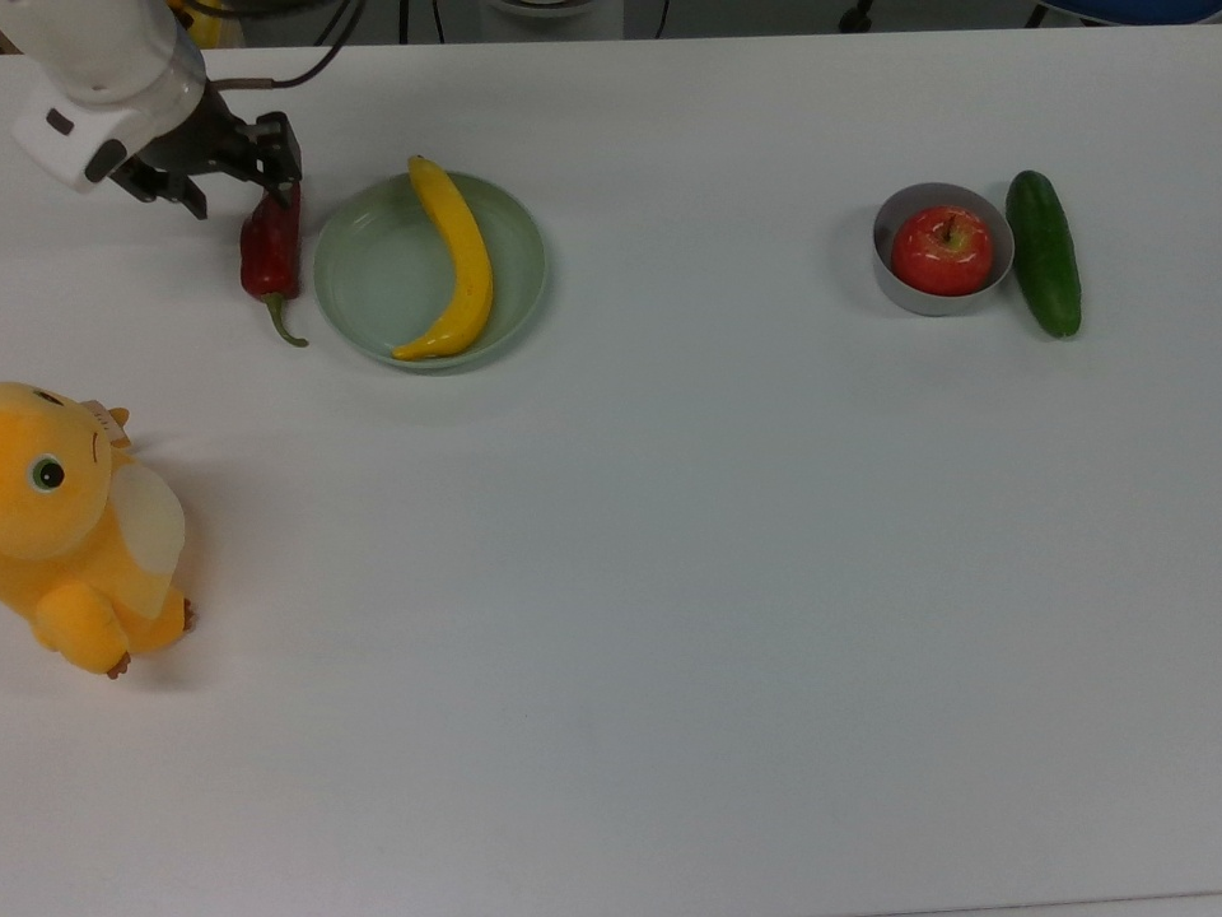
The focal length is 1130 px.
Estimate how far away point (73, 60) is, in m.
0.664
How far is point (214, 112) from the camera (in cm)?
79.4
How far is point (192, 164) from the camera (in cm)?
80.6
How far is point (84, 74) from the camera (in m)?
0.686
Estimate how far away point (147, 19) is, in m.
0.686
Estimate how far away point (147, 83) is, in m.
0.711
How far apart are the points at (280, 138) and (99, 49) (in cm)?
18.2
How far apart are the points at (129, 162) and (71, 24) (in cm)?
22.0
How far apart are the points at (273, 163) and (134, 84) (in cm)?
18.7
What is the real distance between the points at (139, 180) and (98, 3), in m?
0.243
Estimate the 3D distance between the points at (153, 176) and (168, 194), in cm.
1.9
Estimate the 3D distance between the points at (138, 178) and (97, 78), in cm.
18.5
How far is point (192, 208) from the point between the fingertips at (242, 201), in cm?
4.0
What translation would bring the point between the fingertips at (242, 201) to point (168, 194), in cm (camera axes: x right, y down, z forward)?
-4.0, 0.5, -5.1
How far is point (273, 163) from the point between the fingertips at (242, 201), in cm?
6.7
